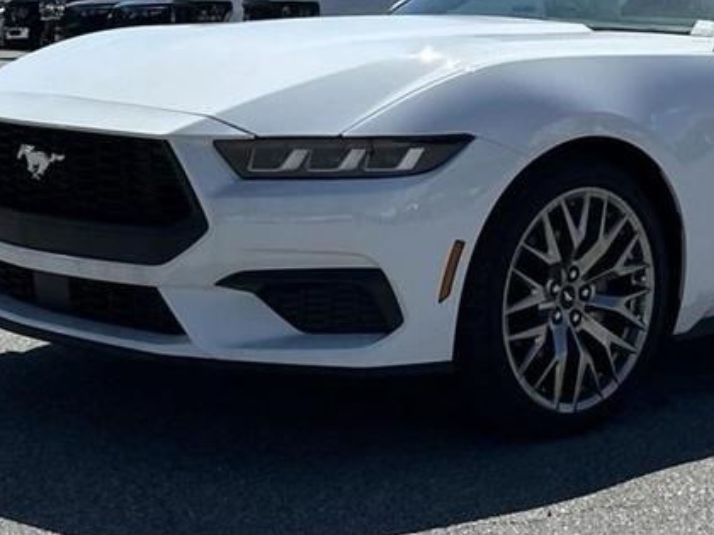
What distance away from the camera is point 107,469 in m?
4.23

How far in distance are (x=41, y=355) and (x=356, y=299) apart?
1676mm

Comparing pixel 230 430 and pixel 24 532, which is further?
pixel 230 430

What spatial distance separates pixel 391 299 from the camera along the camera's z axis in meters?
4.07

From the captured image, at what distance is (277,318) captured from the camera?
409cm

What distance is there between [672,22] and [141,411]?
6.70 feet

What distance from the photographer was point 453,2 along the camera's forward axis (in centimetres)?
564

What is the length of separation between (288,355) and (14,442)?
878 millimetres

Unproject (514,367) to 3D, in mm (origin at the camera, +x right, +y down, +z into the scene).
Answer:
(425, 272, 4322)

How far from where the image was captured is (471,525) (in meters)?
3.81

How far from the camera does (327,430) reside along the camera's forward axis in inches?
181

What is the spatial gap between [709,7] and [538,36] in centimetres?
70

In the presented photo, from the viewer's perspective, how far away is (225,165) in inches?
159

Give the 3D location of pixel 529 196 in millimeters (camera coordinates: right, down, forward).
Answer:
(460, -190, 4241)

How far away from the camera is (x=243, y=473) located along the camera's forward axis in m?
4.21

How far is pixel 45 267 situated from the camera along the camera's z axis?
437 cm

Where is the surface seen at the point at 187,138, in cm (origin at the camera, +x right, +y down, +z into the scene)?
(-42, -32, 402)

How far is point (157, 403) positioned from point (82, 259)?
0.71m

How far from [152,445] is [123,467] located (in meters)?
0.19

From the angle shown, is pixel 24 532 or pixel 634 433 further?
pixel 634 433
